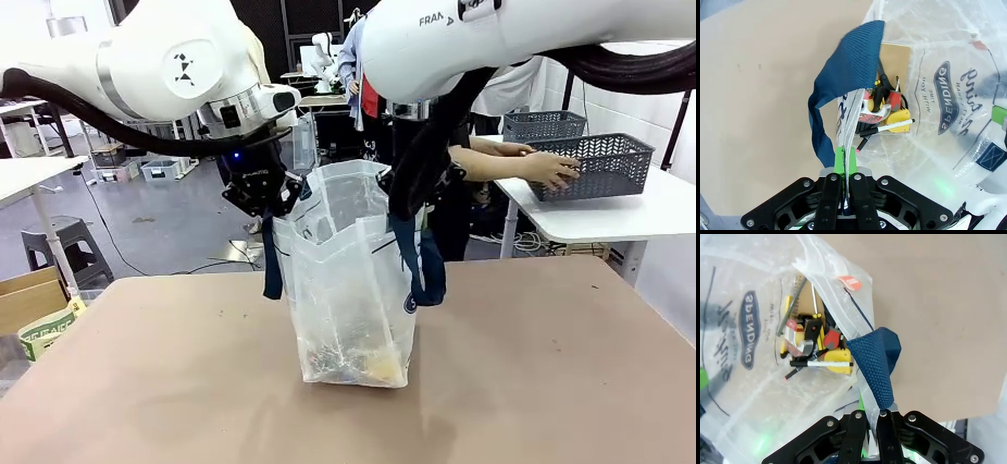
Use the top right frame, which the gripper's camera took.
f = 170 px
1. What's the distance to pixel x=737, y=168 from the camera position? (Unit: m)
0.378 meters.
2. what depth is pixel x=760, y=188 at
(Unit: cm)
40.0 centimeters.
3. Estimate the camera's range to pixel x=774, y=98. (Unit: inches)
14.5 inches.
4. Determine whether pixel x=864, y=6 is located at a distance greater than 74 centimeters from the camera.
No.
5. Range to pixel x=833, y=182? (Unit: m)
0.104 meters.
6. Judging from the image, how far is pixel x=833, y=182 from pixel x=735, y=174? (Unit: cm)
43.4 centimeters.
